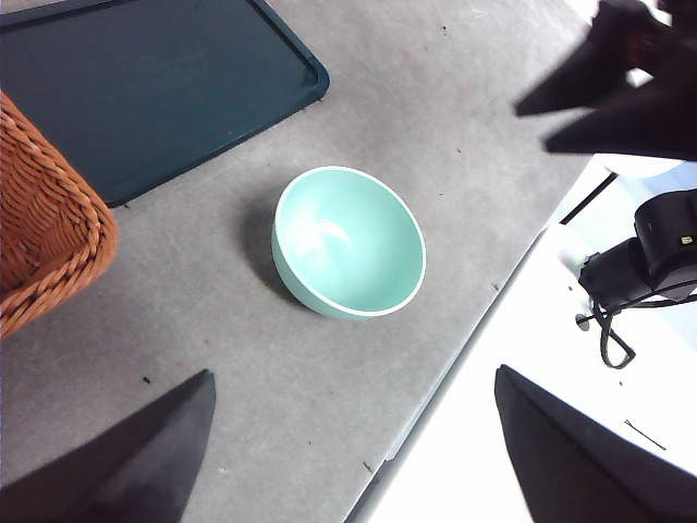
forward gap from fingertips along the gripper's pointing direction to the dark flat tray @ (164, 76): 32.3 centimeters
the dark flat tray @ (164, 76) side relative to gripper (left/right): left
